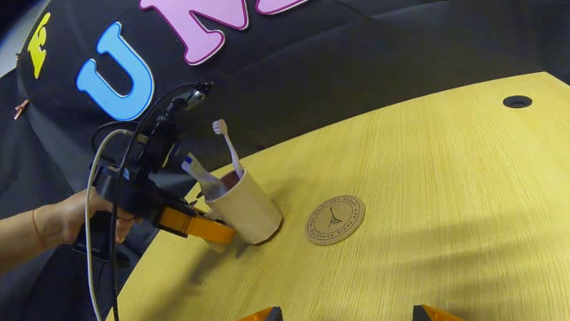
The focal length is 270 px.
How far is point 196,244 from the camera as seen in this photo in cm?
54.1

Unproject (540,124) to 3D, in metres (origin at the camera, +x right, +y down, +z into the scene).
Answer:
(0.363, -0.083, 0.248)

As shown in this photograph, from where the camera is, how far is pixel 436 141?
360mm

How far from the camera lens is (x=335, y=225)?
13.26 inches

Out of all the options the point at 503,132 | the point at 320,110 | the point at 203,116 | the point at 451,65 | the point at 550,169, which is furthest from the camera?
the point at 203,116

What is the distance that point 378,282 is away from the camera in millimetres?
223

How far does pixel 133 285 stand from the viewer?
59.5cm

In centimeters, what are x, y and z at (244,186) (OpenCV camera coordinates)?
(-5.7, 4.0, 36.6)

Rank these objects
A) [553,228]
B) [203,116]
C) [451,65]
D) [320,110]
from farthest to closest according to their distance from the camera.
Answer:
[203,116] → [320,110] → [451,65] → [553,228]

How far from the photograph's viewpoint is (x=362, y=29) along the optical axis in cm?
44.1

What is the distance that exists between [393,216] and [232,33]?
1.668ft

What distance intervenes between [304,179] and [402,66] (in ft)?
1.087

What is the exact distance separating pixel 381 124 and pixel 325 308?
1.336 ft

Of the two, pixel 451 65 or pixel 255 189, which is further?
pixel 451 65

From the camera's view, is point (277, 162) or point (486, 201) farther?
point (277, 162)

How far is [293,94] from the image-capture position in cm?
59.0

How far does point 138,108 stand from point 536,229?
0.903 meters

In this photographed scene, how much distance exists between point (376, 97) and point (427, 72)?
13.2 centimetres

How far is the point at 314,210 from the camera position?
0.395 meters

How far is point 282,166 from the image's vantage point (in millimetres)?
596

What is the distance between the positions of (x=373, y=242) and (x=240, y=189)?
0.639 ft

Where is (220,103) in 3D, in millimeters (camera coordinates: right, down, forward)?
(-167, -166, 648)
